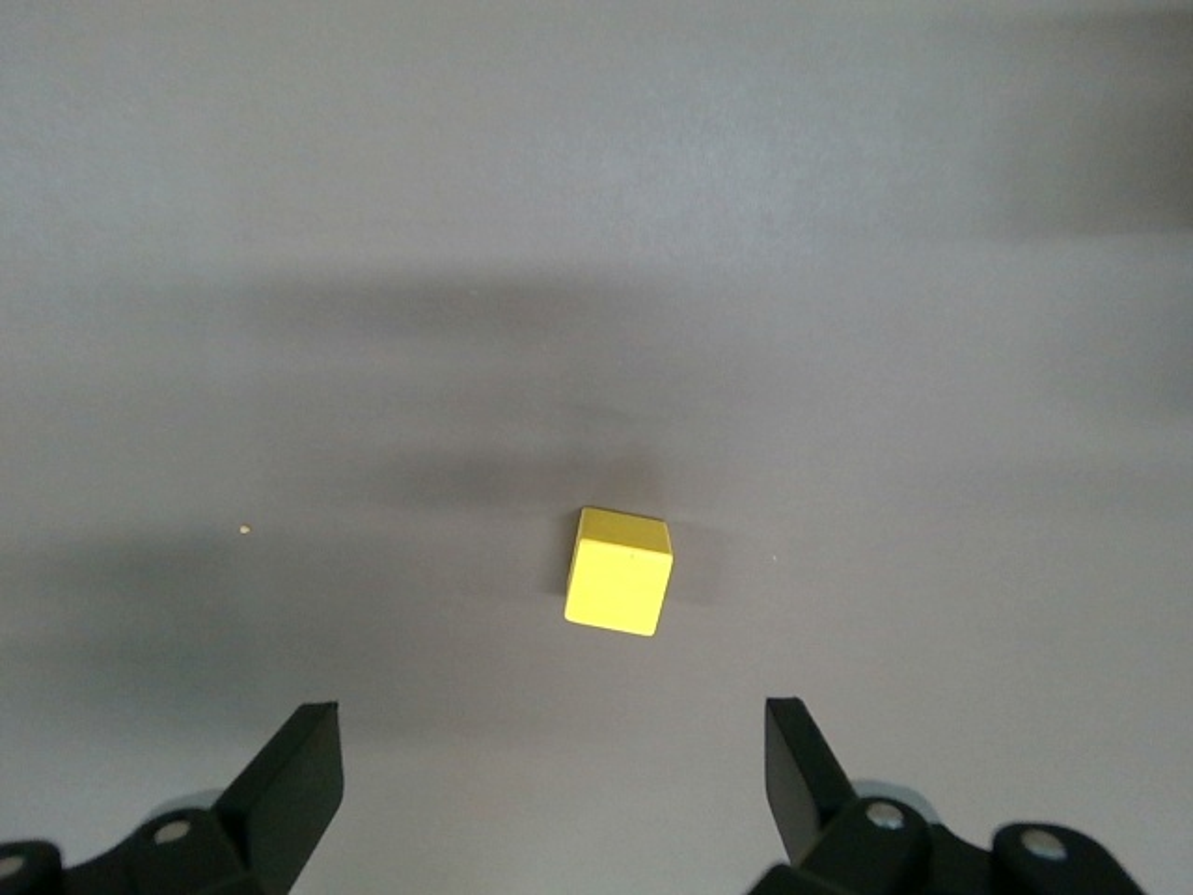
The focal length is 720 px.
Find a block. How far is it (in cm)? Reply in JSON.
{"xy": [621, 573], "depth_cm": 37.8}
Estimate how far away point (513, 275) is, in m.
0.383
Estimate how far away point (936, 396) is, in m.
0.397
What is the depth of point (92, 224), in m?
0.378
